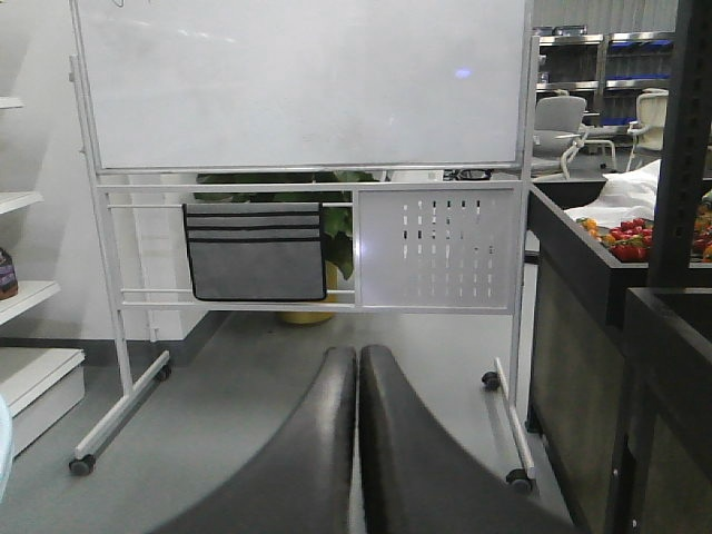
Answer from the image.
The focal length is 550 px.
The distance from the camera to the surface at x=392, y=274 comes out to 1.57 m.
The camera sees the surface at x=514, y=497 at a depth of 0.07 m.
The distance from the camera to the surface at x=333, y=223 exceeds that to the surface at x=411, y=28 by 0.65 m.
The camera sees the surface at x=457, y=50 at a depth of 1.37 m.
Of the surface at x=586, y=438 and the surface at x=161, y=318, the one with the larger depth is the surface at x=161, y=318.
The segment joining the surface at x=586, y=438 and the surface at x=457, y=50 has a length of 0.94 m.
